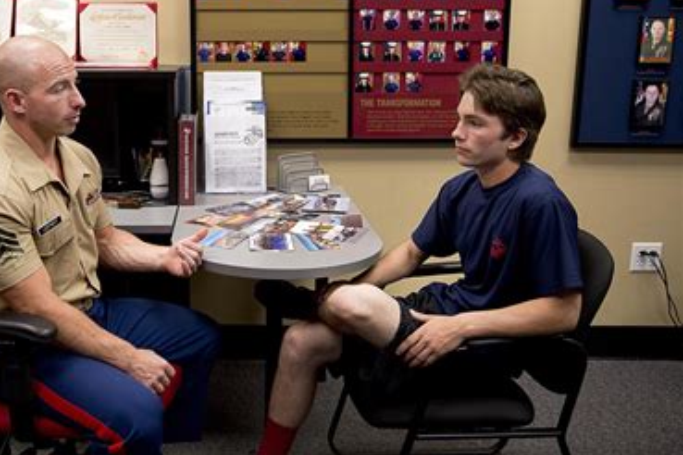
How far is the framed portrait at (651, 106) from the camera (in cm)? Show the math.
Edges: (651, 79), (646, 133)
Real size ≈ 19.9 cm
Size in pixels = sqrt((651 - 646)^2 + (133 - 79)^2) = 54 px
Focal length ≈ 760 px
Distance = focal length * real size / size in pixels = 760 * 19.9 / 54 = 280.1 cm
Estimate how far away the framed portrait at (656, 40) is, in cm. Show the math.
Edges: (656, 16), (656, 64)
Real size ≈ 17.3 cm
Size in pixels = 64 - 16 = 48 px
Distance = focal length * real size / size in pixels = 760 * 17.3 / 48 = 273.9 cm
